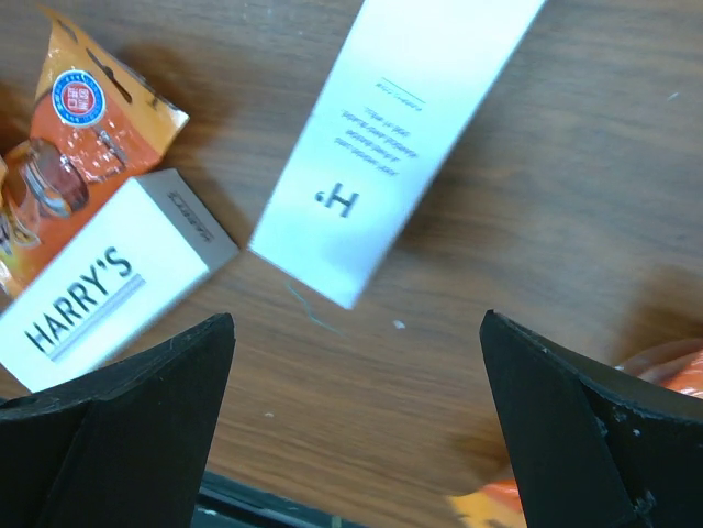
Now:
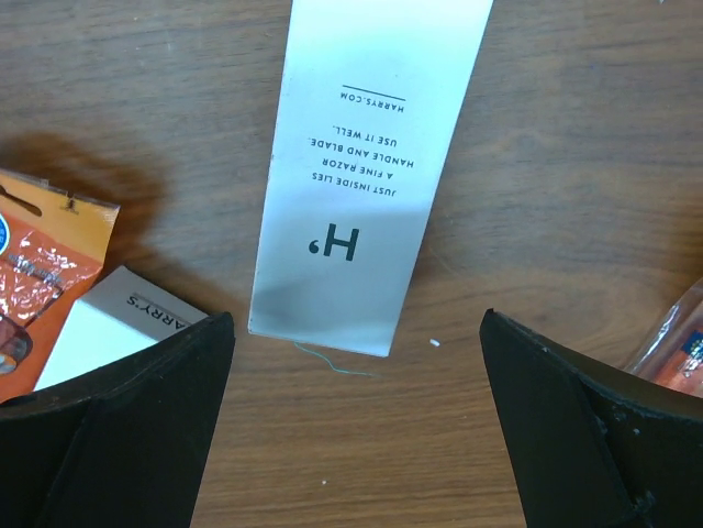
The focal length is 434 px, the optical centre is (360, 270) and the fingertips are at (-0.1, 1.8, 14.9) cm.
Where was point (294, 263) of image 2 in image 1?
[301, 206]
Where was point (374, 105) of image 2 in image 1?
[399, 99]
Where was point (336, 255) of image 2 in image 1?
[335, 209]
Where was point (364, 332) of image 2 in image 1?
[336, 282]
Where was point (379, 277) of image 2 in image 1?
[362, 239]
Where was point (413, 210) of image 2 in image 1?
[404, 193]
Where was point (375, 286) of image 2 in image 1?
[356, 246]
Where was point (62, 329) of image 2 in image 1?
[112, 196]
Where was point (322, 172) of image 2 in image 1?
[344, 139]
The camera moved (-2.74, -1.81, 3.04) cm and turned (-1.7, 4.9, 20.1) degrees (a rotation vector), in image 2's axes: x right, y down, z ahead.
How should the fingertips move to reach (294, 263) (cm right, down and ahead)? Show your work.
In image 1: (301, 206)
Lens distortion: small
Corrected for the turn = (301, 206) rotated by (1.7, -4.9, -20.1) degrees = (242, 223)
Parallax in x = 242 - 294 = -52 px
Pixels from centre = 242 - 360 = -118 px
Depth = (focal length * move right - pixels from centre * move ahead) / parallax = (434 * (-2.74) - (-118) * 3.04) / (-52) = (-1189.16 - (-358.72)) / (-52) = -830.44 / (-52) = 16.0 cm
Right of the camera = (x - centre x) * depth / focal length = (294 - 360) * 16.0 / 434 = -2.4 cm
Down from the camera = (y - centre y) * depth / focal length = (263 - 270) * 16.0 / 434 = -0.3 cm
Offset = (right, down, depth) - fingertips = (-2.4, -0.3, 16.0) - (-0.1, 1.8, 14.9) = (-2.3, -2.1, 1.1) cm
Between the fingers? no
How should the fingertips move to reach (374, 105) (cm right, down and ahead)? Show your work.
In image 1: (399, 99)
Lens distortion: small
Corrected for the turn = (399, 99) rotated by (1.7, -4.9, -20.1) degrees = (299, 87)
Parallax in x = 299 - 374 = -75 px
Pixels from centre = 299 - 360 = -61 px
Depth = (focal length * move right - pixels from centre * move ahead) / parallax = (434 * (-2.74) - (-61) * 3.04) / (-75) = (-1189.16 - (-185.44)) / (-75) = -1003.72 / (-75) = 13.4 cm
Right of the camera = (x - centre x) * depth / focal length = (374 - 360) * 13.4 / 434 = 0.4 cm
Down from the camera = (y - centre y) * depth / focal length = (105 - 270) * 13.4 / 434 = -5.1 cm
Offset = (right, down, depth) - fingertips = (0.4, -5.1, 13.4) - (-0.1, 1.8, 14.9) = (0.5, -6.9, -1.5) cm
Between the fingers? no
